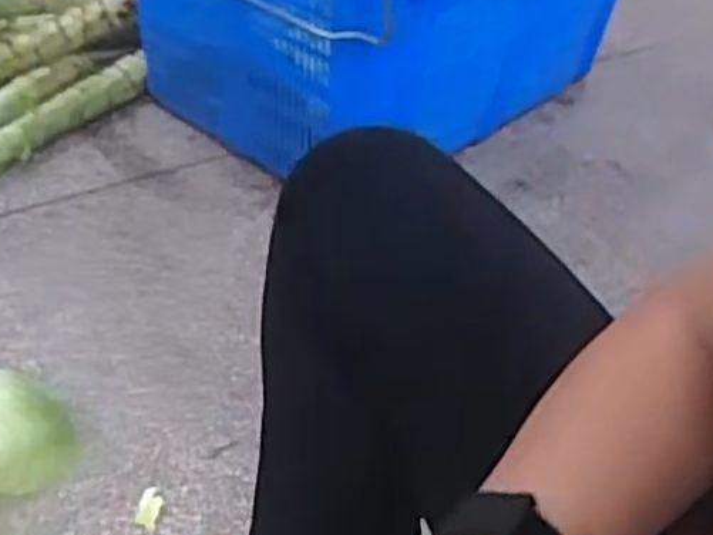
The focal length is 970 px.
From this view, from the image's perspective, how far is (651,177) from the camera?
131.4 cm

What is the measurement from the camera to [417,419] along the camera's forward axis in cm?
60.3

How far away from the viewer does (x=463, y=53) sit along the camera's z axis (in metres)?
1.207

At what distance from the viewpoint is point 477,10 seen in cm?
116.5

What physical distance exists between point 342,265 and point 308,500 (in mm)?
149

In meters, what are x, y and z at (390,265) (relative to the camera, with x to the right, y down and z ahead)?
(0.020, -0.001, 0.588)

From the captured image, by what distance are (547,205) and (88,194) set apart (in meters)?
0.577

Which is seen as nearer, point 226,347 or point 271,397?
point 271,397

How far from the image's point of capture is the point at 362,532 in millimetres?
598

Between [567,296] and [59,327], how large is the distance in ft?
1.997

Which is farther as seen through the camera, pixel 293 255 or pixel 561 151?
pixel 561 151

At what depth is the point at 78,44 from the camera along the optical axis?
52.42 inches

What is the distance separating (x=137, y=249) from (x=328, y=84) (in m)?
0.290

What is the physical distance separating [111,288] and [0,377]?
0.762 feet

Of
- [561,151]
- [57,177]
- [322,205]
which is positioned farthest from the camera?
[561,151]

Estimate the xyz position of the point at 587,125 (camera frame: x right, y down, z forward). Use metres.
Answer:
(0.336, -0.208, 1.431)

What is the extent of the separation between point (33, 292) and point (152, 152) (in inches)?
11.74

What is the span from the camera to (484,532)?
1.218 ft

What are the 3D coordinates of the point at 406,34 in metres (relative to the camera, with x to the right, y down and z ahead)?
(0.056, -0.262, 1.087)

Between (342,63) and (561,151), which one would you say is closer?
(342,63)

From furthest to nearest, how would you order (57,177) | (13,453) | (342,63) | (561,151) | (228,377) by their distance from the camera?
1. (561,151)
2. (57,177)
3. (342,63)
4. (228,377)
5. (13,453)

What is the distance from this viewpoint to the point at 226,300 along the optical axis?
104.3 centimetres

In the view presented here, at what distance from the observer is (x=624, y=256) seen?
118.7cm
